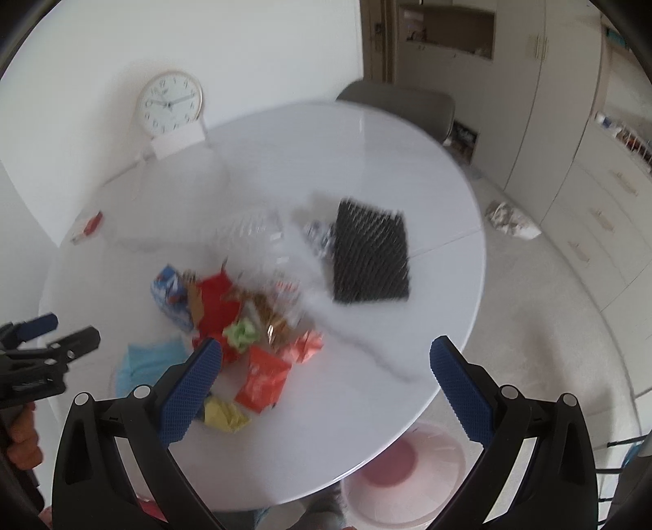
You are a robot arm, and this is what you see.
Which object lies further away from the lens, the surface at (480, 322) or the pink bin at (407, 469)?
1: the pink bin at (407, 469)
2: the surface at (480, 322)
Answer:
2: the surface at (480, 322)
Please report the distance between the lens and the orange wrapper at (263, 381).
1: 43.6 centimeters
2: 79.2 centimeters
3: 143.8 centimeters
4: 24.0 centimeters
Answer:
4: 24.0 centimeters
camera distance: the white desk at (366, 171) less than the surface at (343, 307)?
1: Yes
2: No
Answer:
2: No
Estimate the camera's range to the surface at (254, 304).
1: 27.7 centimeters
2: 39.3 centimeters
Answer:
1: 27.7 centimeters
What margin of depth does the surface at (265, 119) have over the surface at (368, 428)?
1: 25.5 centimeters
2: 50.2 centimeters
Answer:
2: 50.2 centimeters
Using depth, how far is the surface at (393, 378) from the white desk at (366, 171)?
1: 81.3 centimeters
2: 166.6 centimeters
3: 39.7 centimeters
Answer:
3: 39.7 centimeters
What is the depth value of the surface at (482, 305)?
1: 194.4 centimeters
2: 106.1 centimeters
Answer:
2: 106.1 centimeters
